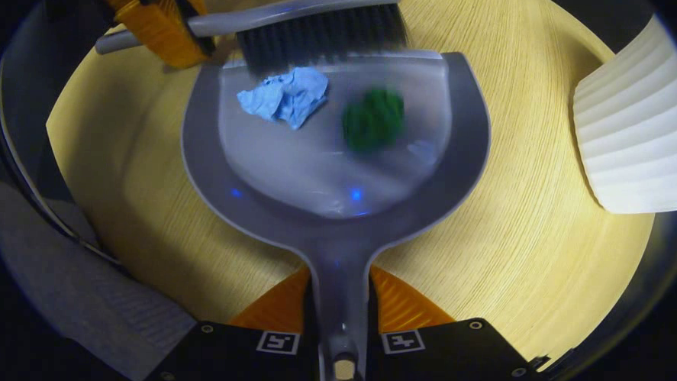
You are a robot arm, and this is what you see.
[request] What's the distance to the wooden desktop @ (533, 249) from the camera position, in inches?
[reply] 7.2 in.
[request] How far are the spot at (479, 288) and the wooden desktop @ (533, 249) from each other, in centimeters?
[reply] 7.3 cm.
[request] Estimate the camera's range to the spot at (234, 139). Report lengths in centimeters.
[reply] 16.5 cm.
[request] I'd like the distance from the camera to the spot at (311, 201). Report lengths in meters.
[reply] 0.168 m.
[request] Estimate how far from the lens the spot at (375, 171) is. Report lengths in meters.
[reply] 0.167 m.
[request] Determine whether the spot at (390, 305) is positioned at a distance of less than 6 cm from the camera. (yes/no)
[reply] No.
